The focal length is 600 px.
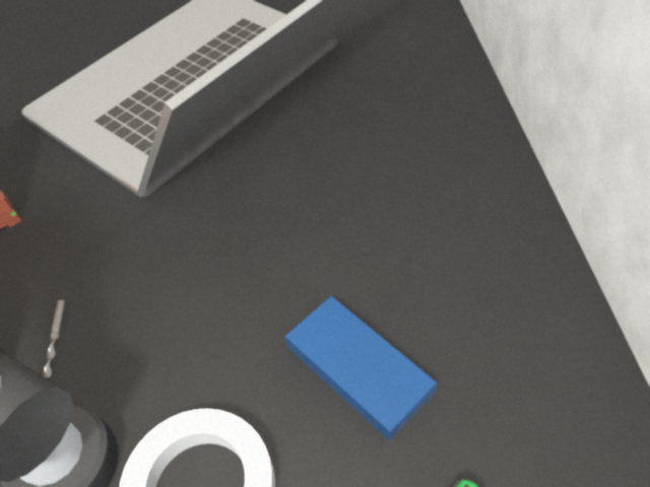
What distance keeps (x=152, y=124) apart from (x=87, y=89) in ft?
0.402

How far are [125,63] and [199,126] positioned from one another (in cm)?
28.6

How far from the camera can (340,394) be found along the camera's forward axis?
0.511 meters

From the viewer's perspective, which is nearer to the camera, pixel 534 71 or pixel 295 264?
pixel 295 264

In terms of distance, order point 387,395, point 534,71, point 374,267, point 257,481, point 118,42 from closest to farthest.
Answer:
point 257,481 → point 387,395 → point 374,267 → point 534,71 → point 118,42

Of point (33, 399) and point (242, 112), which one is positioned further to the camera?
point (242, 112)

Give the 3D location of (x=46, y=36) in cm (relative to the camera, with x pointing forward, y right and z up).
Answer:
(87.7, -40.5, 30.1)

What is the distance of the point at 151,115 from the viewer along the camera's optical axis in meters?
0.734

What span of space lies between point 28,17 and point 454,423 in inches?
33.28

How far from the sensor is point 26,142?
0.738 meters

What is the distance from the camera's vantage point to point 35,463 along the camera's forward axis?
0.398 m

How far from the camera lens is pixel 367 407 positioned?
0.485 metres

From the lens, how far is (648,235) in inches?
18.65

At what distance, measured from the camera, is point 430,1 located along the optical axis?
870 millimetres

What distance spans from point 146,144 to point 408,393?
0.421 meters

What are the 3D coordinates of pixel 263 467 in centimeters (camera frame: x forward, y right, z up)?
(45.8, -4.7, -17.0)

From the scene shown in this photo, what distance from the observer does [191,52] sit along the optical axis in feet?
2.658
